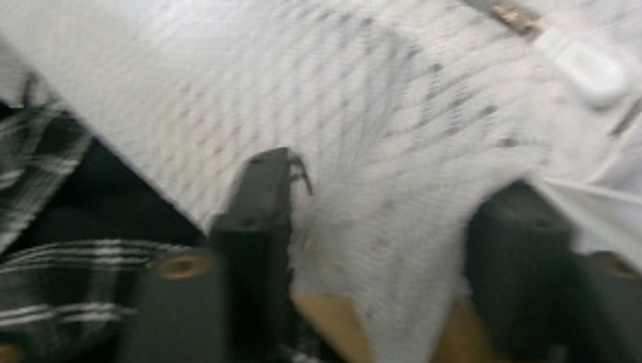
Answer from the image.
Relative to the camera, pixel 306,18 sits at a depth of 13 cm.
Relative to the camera, pixel 414,172 sits at a depth of 10 cm.
Relative to the camera, pixel 157,214 sits at a depth of 24 cm.
Relative to the camera, pixel 161,205 sits at a depth of 25 cm.
Relative to the camera, pixel 187,71 sits at a depth of 15 cm.
Relative to the camera, pixel 133,152 sits at a depth of 16 cm.
The estimated distance from pixel 306,18 to pixel 157,214 is 15 cm.
